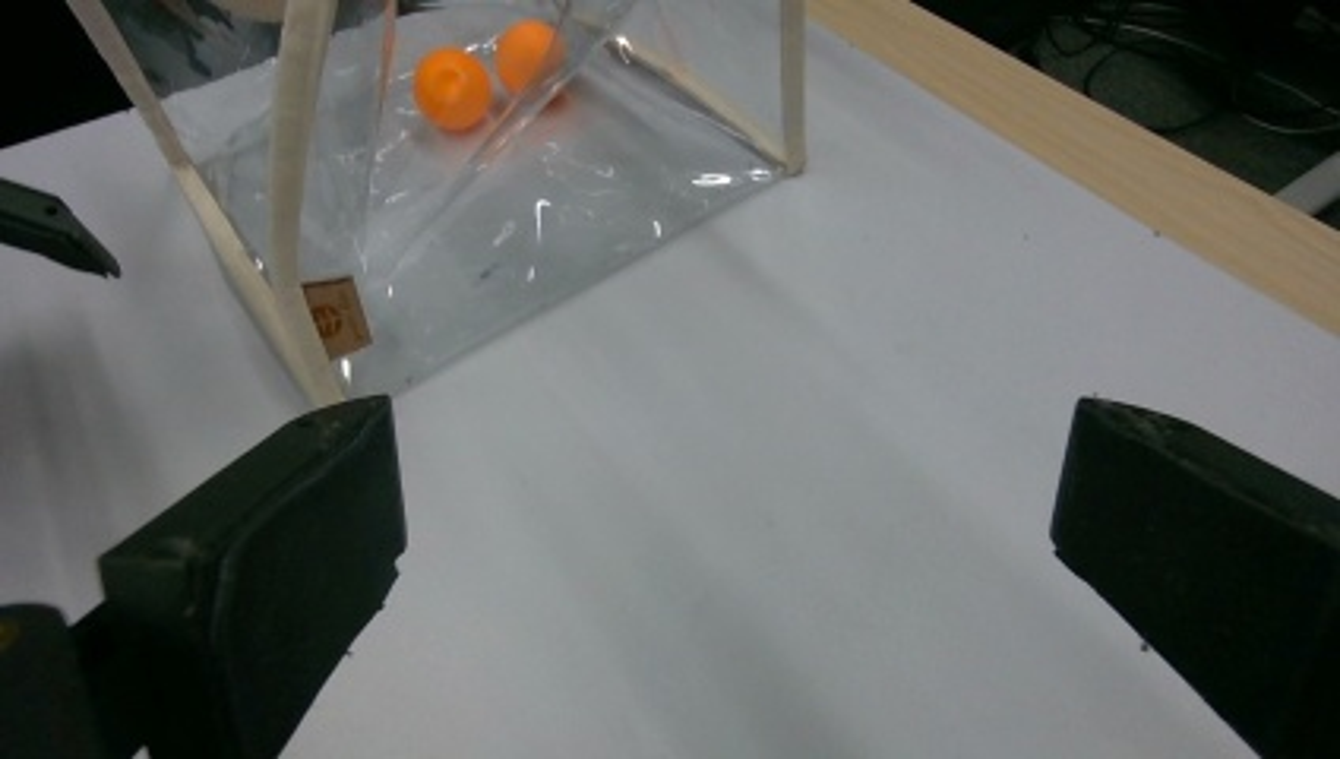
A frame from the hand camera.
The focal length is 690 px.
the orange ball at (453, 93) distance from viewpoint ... 14.9 in
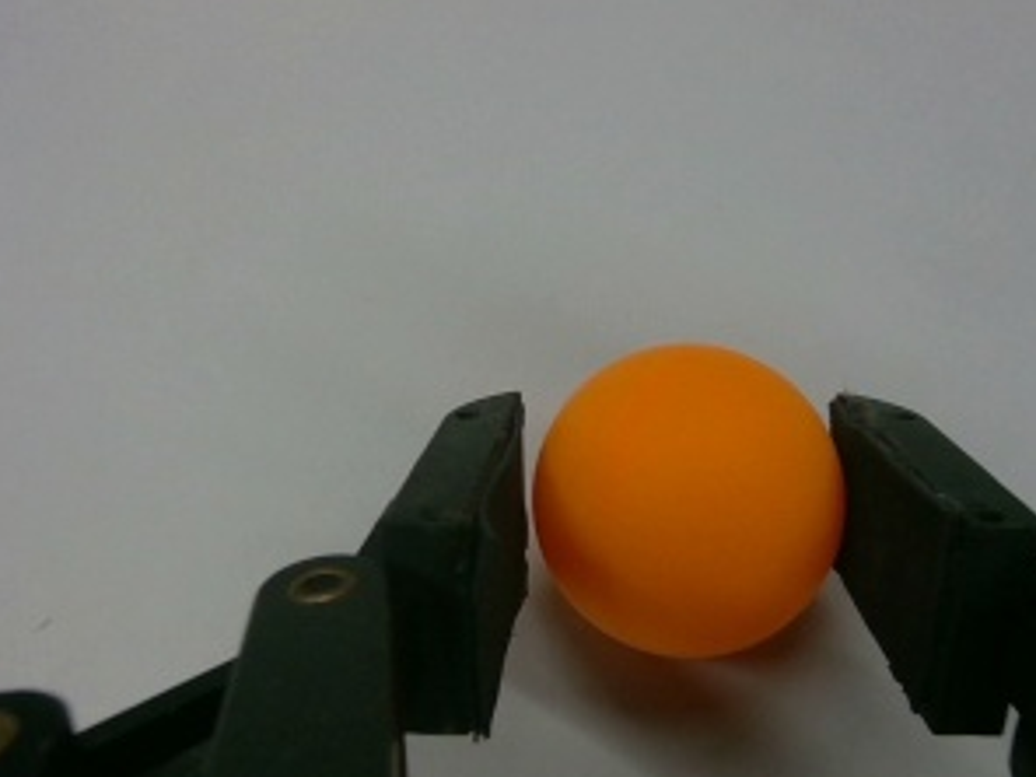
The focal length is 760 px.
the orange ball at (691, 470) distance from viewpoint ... 3.2 in
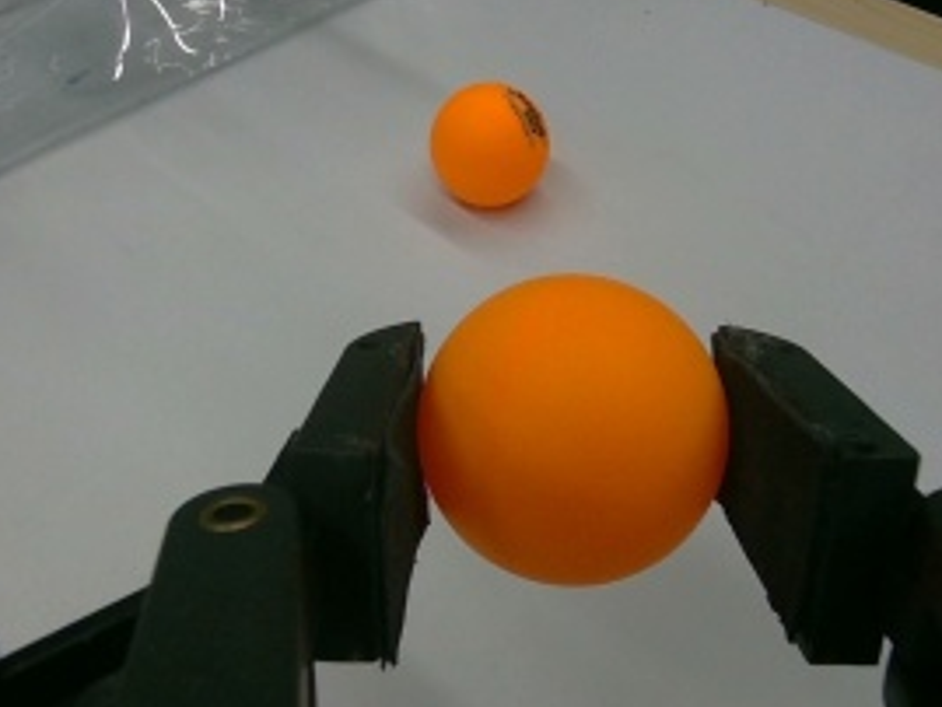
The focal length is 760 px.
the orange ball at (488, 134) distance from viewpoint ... 9.3 in
